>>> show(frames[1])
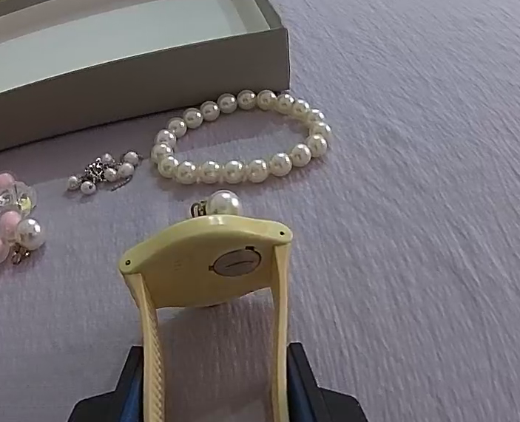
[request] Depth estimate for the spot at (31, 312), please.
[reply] 14.4 cm
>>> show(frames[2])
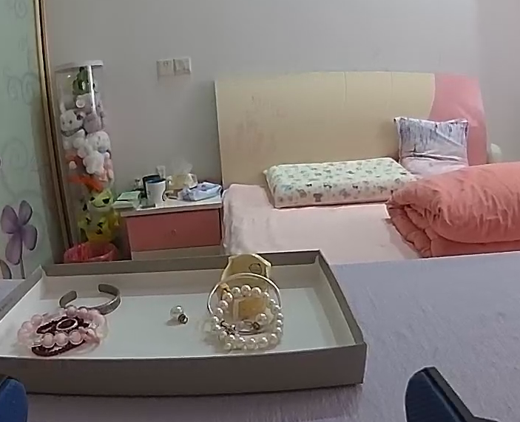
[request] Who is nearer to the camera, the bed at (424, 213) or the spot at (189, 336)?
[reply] the spot at (189, 336)
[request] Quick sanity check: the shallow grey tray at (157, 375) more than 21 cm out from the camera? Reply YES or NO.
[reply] YES
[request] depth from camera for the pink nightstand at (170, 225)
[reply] 205.7 cm
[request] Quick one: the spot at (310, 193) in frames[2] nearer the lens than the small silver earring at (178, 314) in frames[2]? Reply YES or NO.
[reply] NO
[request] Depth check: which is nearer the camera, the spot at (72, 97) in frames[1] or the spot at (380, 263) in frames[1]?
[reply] the spot at (380, 263) in frames[1]
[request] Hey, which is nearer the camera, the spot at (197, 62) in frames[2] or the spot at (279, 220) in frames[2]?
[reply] the spot at (279, 220) in frames[2]
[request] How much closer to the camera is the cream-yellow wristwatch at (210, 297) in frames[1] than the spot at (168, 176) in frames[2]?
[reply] 221.2 cm
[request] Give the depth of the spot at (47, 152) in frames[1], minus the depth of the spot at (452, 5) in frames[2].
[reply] -204.8 cm
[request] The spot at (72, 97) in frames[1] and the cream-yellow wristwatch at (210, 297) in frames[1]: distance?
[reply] 12.9 cm
